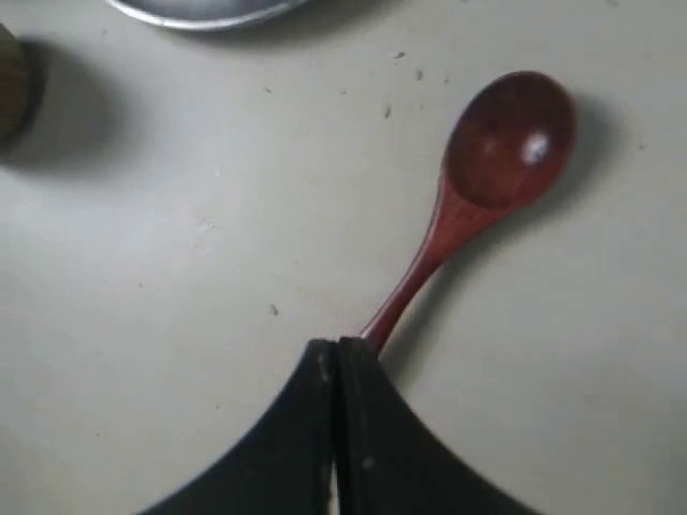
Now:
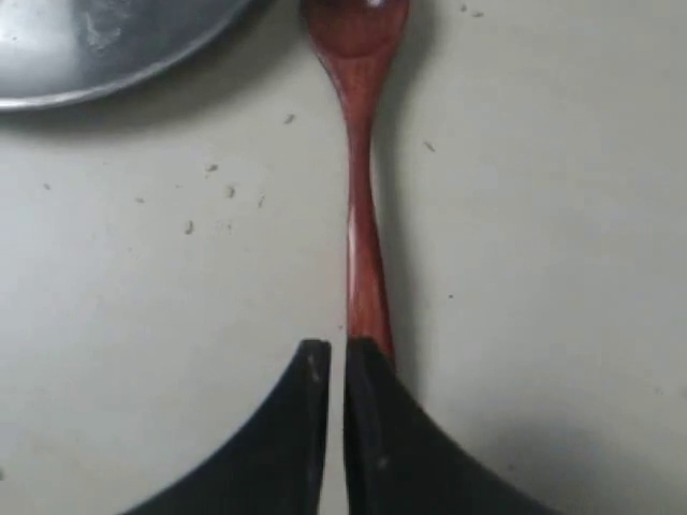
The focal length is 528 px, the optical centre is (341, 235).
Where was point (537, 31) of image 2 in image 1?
out of view
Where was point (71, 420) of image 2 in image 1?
[322, 275]
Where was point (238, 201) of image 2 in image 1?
[428, 88]
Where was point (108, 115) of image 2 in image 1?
[307, 29]
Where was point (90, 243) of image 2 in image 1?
[312, 140]
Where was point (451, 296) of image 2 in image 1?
[640, 149]
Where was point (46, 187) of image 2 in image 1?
[270, 99]
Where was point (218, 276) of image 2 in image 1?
[418, 155]
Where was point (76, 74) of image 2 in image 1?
out of view
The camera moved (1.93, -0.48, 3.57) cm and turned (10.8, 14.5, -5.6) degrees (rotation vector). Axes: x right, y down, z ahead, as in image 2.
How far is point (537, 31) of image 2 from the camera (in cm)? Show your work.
In image 1: out of view, so can't triangulate
Depth ≈ 20.4 cm
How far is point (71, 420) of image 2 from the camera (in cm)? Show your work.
In image 1: (322, 275)
Lens distortion: small
Without the rotation = (322, 275) rotated by (-10.8, -14.5, 5.6) degrees = (171, 373)
Shift in x = 171 − 71 = 100 px
Pixels from centre = 171 − 341 = -170 px
Depth = (focal length × move right − pixels from centre × move ahead) / shift = (528 × 1.93 − (-170) × 3.57) / 100 = (1019.04 − (-606.9)) / 100 = 1625.94 / 100 = 16.3 cm
